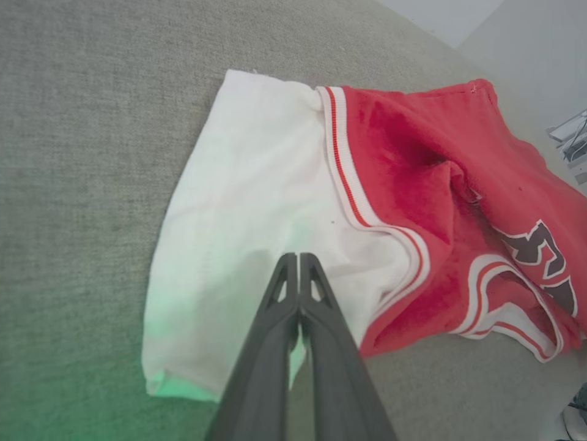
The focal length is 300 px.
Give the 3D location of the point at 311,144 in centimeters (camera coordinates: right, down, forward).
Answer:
(0.9, -3.7, 14.4)

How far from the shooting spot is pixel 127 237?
0.099m

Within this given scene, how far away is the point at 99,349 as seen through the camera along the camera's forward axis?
88 mm

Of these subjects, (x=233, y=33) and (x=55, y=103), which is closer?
(x=55, y=103)

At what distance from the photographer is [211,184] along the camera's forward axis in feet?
0.376

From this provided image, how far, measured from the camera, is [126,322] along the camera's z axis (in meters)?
0.093

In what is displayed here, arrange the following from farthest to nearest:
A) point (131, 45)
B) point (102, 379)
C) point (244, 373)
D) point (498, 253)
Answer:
1. point (498, 253)
2. point (131, 45)
3. point (102, 379)
4. point (244, 373)

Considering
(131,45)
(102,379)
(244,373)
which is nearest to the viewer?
(244,373)

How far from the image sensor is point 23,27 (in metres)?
0.107

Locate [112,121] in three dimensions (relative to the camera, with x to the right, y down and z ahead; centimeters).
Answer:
(-6.6, -3.6, 10.9)

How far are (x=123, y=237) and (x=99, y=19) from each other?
9.7 centimetres

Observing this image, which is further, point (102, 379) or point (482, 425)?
point (482, 425)

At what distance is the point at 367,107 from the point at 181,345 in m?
0.143

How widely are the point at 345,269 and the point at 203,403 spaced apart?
6.6 cm

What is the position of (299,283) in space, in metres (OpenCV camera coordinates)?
(0.002, 0.017, 0.085)

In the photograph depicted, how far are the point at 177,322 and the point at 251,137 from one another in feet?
0.252

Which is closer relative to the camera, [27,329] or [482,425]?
[27,329]

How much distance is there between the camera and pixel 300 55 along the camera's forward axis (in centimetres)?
17.5

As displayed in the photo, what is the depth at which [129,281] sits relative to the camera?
0.096 metres

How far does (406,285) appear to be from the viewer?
0.123 m

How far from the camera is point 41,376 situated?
0.262 feet

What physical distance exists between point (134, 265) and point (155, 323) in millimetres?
19
